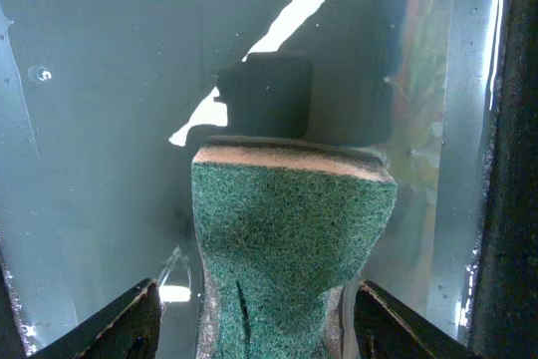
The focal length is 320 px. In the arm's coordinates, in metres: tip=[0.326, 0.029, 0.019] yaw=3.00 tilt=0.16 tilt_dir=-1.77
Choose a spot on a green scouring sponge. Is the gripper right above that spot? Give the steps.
Green scouring sponge: pixel (288, 239)
Going straight down, the gripper lands at: (255, 297)
Offset right in the image ≈ 0.008 m
Offset up in the image ≈ 0.021 m
Image right, in the arm's axes = (cos(yaw), sin(yaw)) = (cos(3.00), sin(3.00)) = (-0.990, 0.141)
Image up, in the arm's axes = (-sin(yaw), cos(yaw)) = (-0.141, -0.990)
Move = offset right × image right + offset up × image up = 0.008 × (-0.990, 0.141) + 0.021 × (-0.141, -0.990) = (-0.011, -0.020) m
Goal = tip + move = (0.326, 0.029) + (-0.011, -0.020) = (0.315, 0.009) m
Length of the move = √((-0.011)² + (-0.020)²) = 0.023 m
Lined up (within 0.02 m)? 0.023 ≥ 0.02, so no
